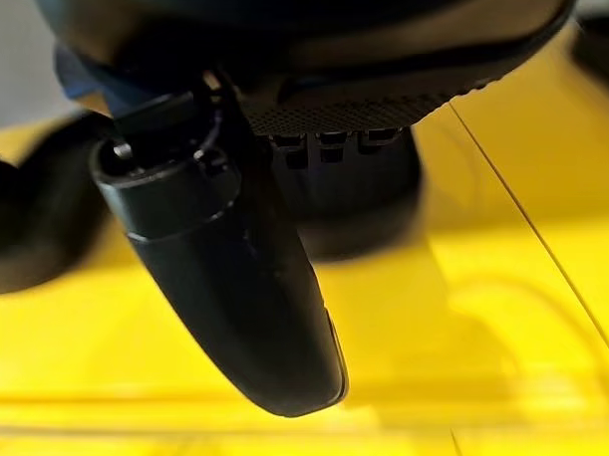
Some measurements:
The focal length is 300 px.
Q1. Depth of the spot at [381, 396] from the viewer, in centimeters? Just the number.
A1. 17.6

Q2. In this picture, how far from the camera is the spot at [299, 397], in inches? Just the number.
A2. 3.2

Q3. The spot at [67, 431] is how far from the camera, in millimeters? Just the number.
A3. 194

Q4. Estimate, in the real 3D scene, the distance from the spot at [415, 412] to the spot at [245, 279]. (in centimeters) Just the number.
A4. 16.3

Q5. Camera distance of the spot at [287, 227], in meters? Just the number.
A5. 0.067

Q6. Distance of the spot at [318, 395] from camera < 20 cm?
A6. yes

